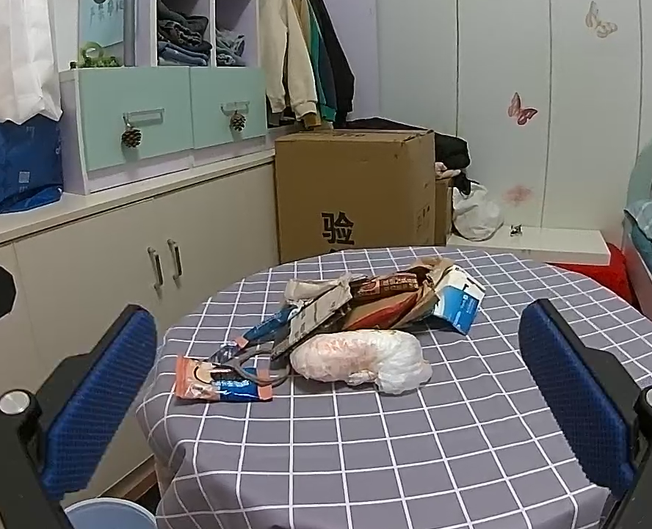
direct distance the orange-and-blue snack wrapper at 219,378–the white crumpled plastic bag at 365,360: 133 mm
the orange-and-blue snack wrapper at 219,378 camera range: 400 mm
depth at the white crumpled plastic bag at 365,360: 399 mm
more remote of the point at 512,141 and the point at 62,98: the point at 512,141
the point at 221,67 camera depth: 1222 mm
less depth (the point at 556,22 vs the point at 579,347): the point at 579,347
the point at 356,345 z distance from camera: 401 mm
